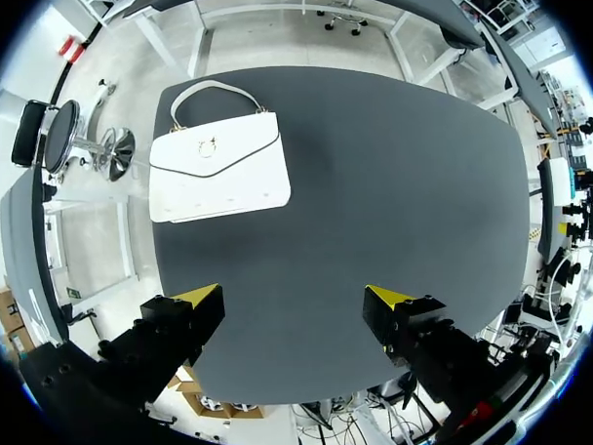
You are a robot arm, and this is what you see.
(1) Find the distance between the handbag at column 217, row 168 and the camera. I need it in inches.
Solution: 9.3
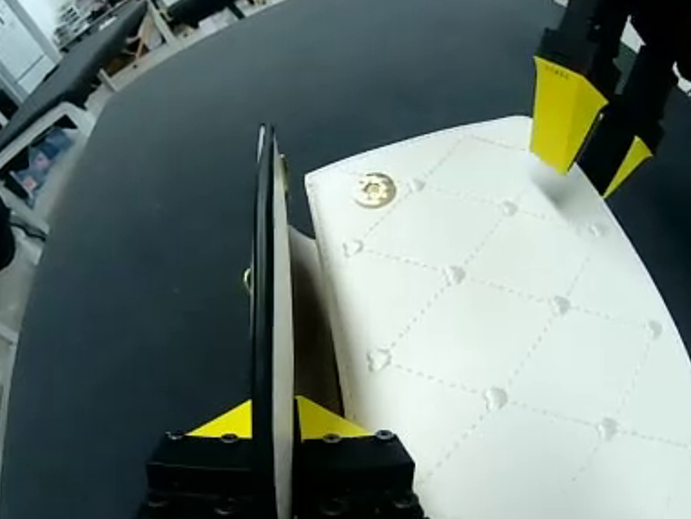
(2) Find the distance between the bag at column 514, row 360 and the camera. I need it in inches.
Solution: 4.6
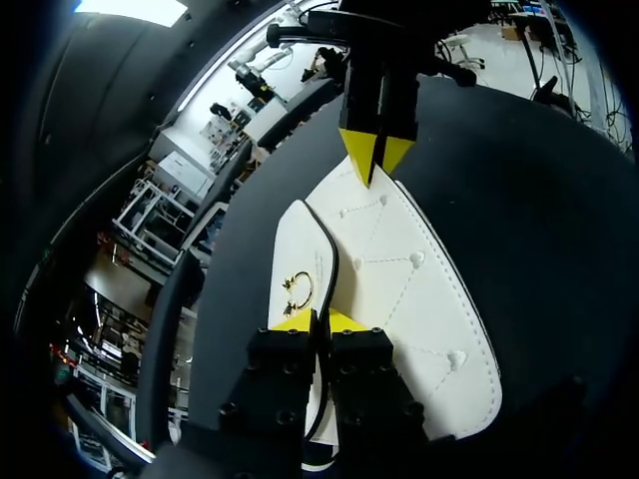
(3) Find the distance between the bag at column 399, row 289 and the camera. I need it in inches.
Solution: 3.8
